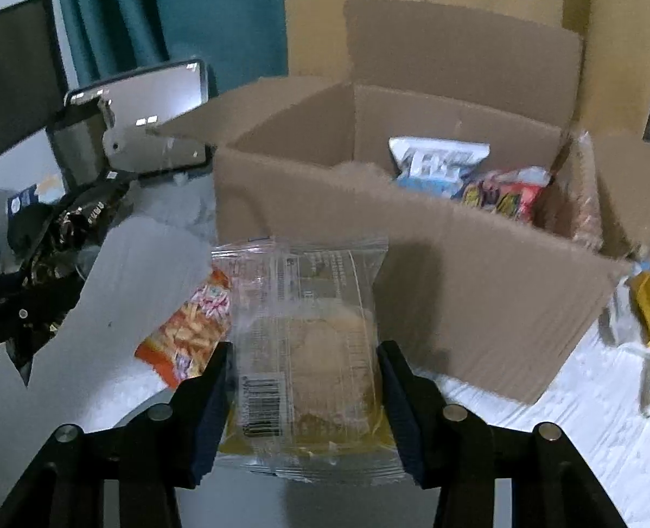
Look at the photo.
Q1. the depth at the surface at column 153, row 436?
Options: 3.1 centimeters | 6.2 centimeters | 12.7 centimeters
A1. 6.2 centimeters

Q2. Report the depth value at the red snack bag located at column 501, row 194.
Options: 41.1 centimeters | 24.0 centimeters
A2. 24.0 centimeters

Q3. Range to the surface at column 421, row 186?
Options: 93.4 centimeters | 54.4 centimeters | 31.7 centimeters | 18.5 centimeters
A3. 31.7 centimeters

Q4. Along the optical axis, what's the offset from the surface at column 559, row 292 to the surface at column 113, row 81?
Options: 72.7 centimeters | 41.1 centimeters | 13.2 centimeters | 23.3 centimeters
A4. 23.3 centimeters

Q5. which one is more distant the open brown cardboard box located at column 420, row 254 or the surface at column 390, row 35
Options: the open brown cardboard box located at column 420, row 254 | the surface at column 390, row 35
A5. the surface at column 390, row 35

